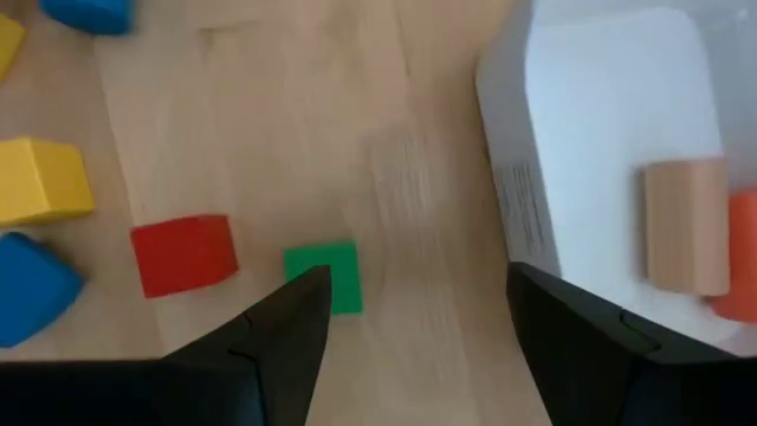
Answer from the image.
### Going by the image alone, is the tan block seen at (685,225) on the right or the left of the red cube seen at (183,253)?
Right

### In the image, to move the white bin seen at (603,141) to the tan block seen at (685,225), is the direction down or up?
Down

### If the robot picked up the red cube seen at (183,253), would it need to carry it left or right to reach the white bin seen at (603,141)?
Right

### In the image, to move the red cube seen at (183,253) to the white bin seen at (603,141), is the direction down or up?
Up

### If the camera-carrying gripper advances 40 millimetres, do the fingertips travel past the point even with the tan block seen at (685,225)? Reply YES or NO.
NO

